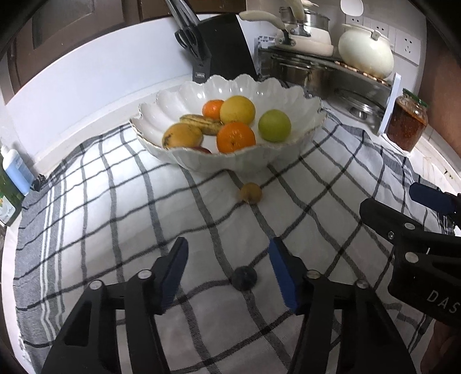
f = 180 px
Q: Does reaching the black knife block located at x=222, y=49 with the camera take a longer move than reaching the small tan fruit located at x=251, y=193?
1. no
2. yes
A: 2.
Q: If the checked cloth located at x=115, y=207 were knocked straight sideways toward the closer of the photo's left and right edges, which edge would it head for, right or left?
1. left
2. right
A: 1.
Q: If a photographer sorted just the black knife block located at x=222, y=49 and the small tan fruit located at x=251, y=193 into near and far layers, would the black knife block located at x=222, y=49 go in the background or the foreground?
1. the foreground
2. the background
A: 2.
